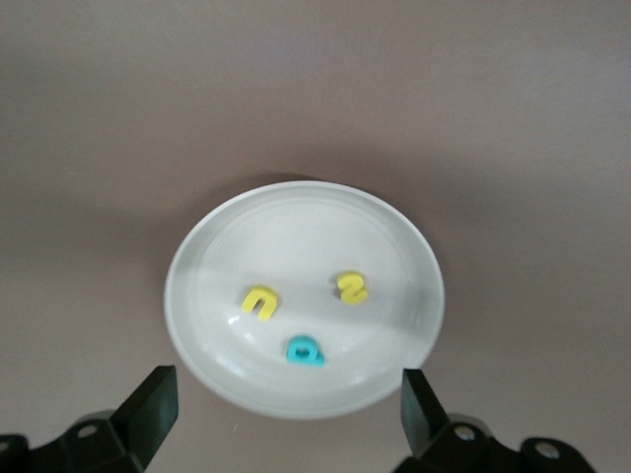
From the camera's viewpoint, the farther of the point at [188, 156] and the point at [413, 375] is the point at [188, 156].
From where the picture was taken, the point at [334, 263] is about 283 millimetres away.
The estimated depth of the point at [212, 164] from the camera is 258 millimetres.
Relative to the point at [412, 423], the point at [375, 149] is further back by 129 millimetres.
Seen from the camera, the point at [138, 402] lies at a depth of 118 millimetres.
